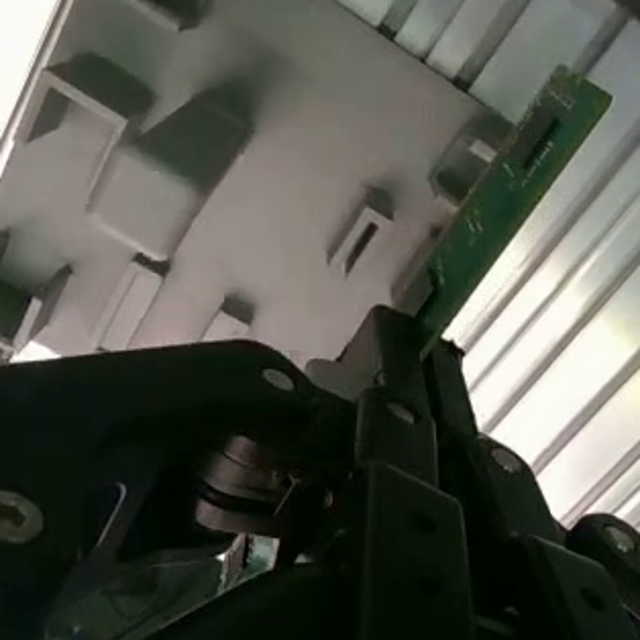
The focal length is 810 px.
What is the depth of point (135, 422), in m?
0.093
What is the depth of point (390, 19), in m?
0.343
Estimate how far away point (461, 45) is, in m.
0.347
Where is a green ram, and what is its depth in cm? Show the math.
Pixel: (512, 182)
Edge pixels: (414, 317), (588, 80)
Span in the image = √((588 − 414)² + (317 − 80)²) = 294 px
Physical span ≈ 5.4 cm
Distance = focal length × physical span / span in the image = 810 × 5.4 / 294 = 14.9 cm
